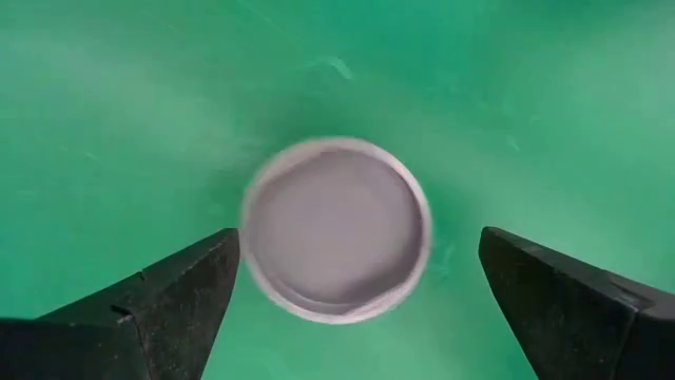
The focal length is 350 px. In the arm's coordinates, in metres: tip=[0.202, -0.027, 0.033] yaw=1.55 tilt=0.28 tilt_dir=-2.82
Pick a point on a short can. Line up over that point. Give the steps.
Short can: pixel (336, 228)
Spot straight below the gripper: (369, 229)
Error right in the image ≈ -0.013 m
Error up in the image ≈ 0.000 m
Image right, in the arm's axes = (cos(yaw), sin(yaw)) = (cos(1.55), sin(1.55)) = (0.021, 1.000)
Image up, in the arm's axes = (-sin(yaw), cos(yaw)) = (-1.000, 0.021)
Move = error right × image right + error up × image up = -0.013 × (0.021, 1.000) + 0.000 × (-1.000, 0.021) = (0.000, -0.013) m
Goal = tip + move = (0.202, -0.027) + (0.000, -0.013) = (0.202, -0.040) m
Distance to move = √(0.000² + (-0.013)²) = 0.013 m
Lined up before moving (within 0.02 m)? 0.013 < 0.02, so yes
